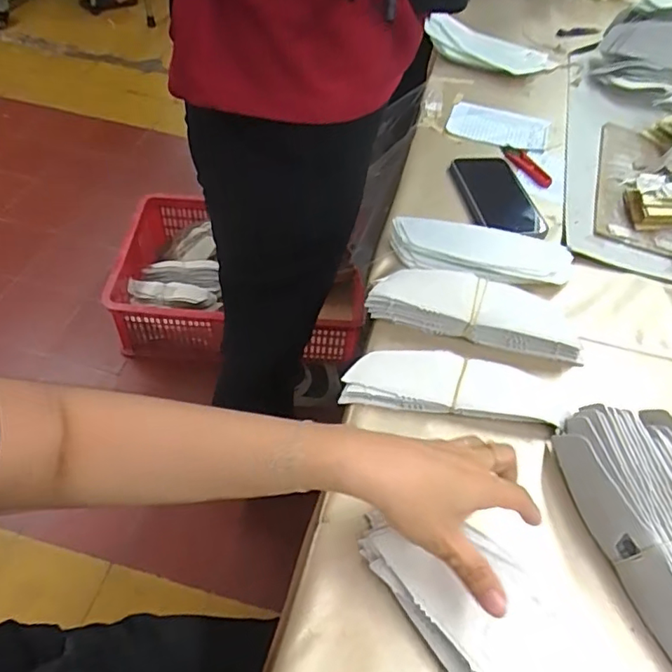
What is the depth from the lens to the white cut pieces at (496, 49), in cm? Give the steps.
Edge pixels: (426, 20), (552, 70)
True size parallel to the image plane ≈ 23.1 cm
Apparent size = √((552 - 426)² + (70 - 20)²) = 136 px
Focal length ≈ 560 px
Depth = focal length × true size / apparent size = 560 × 23.1 / 136 = 95.1 cm
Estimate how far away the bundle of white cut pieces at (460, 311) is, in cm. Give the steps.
Edge pixels: (368, 292), (580, 344)
True size parallel to the image plane ≈ 21.7 cm
Apparent size = √((580 - 368)² + (344 - 292)²) = 218 px
Depth = focal length × true size / apparent size = 560 × 21.7 / 218 = 55.7 cm
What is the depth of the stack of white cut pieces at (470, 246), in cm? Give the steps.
Edge pixels: (390, 237), (572, 266)
True size parallel to the image plane ≈ 20.5 cm
Apparent size = √((572 - 390)² + (266 - 237)²) = 184 px
Depth = focal length × true size / apparent size = 560 × 20.5 / 184 = 62.4 cm
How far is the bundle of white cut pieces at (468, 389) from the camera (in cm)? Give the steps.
Edge pixels: (342, 381), (569, 407)
True size parallel to the image plane ≈ 21.0 cm
Apparent size = √((569 - 342)² + (407 - 381)²) = 228 px
Depth = focal length × true size / apparent size = 560 × 21.0 / 228 = 51.6 cm
